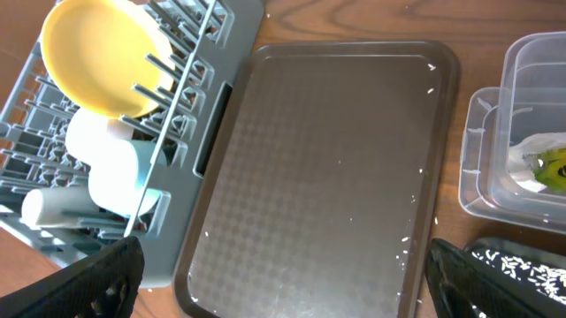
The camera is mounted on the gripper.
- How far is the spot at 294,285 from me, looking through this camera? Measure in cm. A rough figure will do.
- 34 cm.
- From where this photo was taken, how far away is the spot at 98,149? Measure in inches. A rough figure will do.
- 17 in.
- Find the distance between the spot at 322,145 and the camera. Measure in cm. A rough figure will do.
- 37 cm.
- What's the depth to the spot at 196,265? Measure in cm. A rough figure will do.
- 40 cm.
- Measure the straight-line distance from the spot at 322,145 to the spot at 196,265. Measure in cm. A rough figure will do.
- 24 cm.
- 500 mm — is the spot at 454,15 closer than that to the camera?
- Yes.
